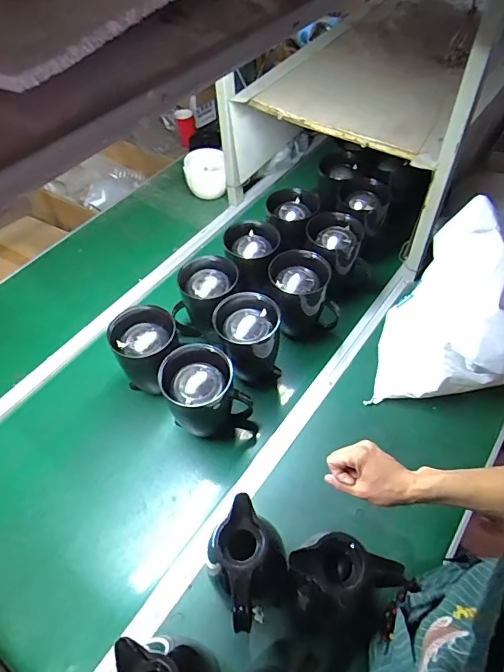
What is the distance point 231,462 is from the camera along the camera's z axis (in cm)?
88.9

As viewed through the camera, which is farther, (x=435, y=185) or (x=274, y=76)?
(x=274, y=76)

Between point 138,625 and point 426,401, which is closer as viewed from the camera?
point 138,625

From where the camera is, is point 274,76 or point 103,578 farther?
point 274,76

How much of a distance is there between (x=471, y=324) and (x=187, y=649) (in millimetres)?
689

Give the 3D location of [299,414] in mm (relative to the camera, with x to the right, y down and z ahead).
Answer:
(102, 168, 939)

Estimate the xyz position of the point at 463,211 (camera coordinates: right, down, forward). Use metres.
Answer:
(0.410, -0.240, 0.848)

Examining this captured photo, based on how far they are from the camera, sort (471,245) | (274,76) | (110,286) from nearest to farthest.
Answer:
(471,245) < (274,76) < (110,286)

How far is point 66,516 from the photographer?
0.834 meters

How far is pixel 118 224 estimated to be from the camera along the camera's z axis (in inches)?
52.98

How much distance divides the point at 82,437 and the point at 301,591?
0.533 meters

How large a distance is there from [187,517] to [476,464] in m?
0.556

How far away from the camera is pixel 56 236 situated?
5.565 ft

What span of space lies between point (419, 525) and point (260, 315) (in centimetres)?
47.9

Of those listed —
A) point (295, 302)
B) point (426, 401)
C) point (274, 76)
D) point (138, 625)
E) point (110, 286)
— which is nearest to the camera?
point (138, 625)

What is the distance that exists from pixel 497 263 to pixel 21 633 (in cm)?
101.9

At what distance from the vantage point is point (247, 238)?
1.023 meters

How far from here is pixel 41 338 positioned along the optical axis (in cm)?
118.0

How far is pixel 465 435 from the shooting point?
34.06 inches

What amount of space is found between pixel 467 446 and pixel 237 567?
20.68 inches

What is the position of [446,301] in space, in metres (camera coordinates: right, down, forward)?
(0.381, -0.067, 0.858)

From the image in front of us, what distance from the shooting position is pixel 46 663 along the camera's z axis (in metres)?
0.701

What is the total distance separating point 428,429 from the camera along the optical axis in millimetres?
883
